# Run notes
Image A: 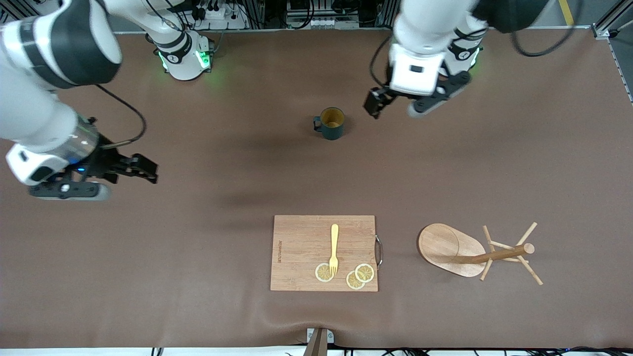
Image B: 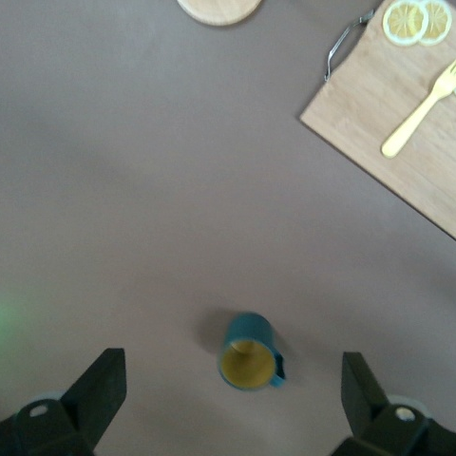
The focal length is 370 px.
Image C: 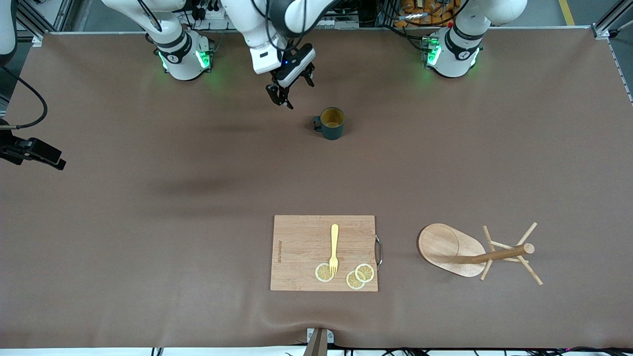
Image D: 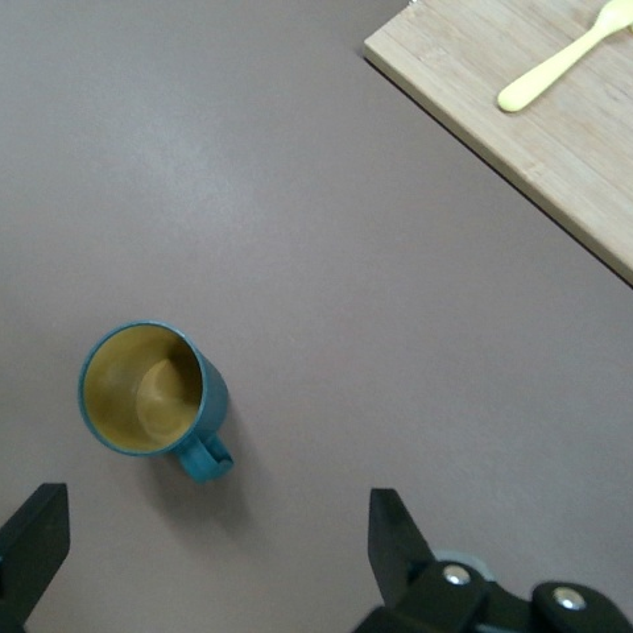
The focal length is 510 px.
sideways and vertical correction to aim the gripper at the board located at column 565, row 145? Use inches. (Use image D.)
Right 10.1 in; up 7.1 in
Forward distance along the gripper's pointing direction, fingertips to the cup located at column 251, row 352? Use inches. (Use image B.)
16.2 in
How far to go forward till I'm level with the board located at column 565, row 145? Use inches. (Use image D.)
10.0 in
